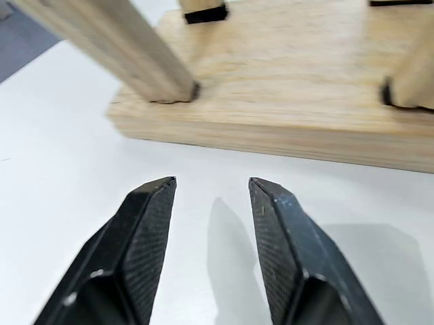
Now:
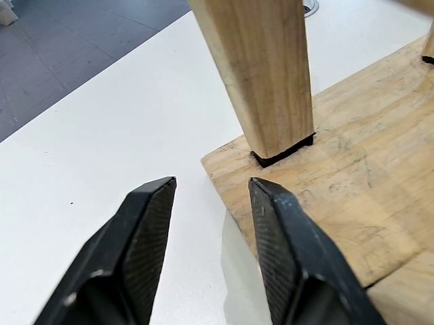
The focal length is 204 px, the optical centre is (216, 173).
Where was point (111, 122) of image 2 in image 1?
[60, 90]
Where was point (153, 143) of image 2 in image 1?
[90, 106]
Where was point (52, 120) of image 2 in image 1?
[14, 93]
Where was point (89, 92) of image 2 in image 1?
[48, 66]
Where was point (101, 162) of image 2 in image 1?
[44, 125]
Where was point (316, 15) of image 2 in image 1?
out of view
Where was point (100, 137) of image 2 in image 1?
[47, 104]
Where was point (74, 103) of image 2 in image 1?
[34, 76]
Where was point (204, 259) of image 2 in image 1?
[108, 202]
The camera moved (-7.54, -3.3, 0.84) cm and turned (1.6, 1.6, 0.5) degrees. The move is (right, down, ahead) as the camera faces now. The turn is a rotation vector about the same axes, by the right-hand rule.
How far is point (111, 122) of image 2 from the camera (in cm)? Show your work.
In image 1: (60, 90)
Lens distortion: small
Without the rotation = (60, 90) rotated by (-1.6, -1.6, -0.5) degrees = (52, 96)
Disparity in x = 52 - 111 = -59 px
Pixels from centre = 52 - 216 = -164 px
Depth = (focal length * move right - pixels from centre * move ahead) / disparity = (204 * (-7.54) - (-164) * 0.84) / (-59) = (-1538.16 - (-137.76)) / (-59) = -1400.4 / (-59) = 23.7 cm
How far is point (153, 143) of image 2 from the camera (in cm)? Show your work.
In image 1: (90, 106)
Lens distortion: small
Without the rotation = (90, 106) rotated by (-1.6, -1.6, -0.5) degrees = (83, 112)
Disparity in x = 83 - 153 = -70 px
Pixels from centre = 83 - 216 = -133 px
Depth = (focal length * move right - pixels from centre * move ahead) / disparity = (204 * (-7.54) - (-133) * 0.84) / (-70) = (-1538.16 - (-111.72)) / (-70) = -1426.44 / (-70) = 20.4 cm
